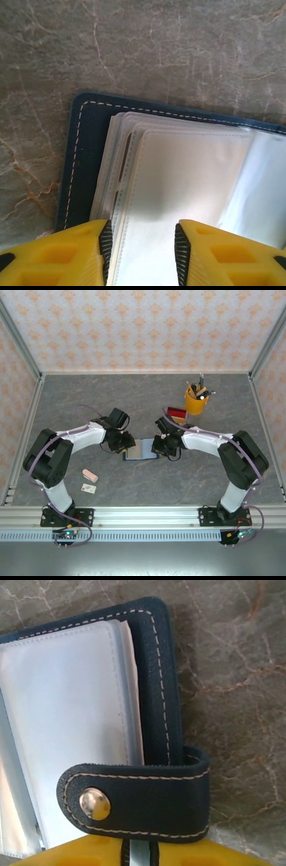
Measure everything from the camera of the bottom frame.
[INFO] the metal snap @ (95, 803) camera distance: 0.07 m.
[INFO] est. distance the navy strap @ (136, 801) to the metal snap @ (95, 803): 0.01 m.
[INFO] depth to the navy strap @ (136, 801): 0.07 m.
